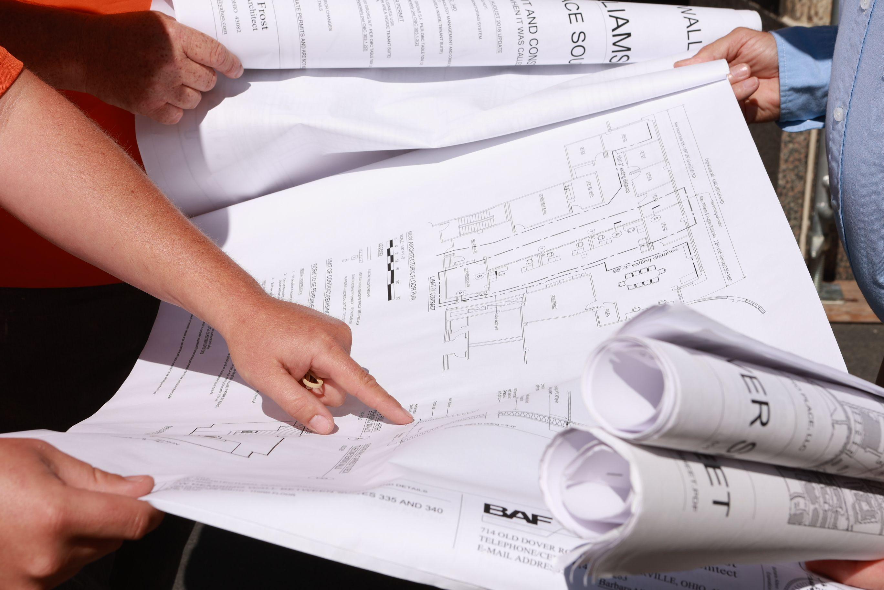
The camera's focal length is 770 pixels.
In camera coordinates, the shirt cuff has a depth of 774 mm.
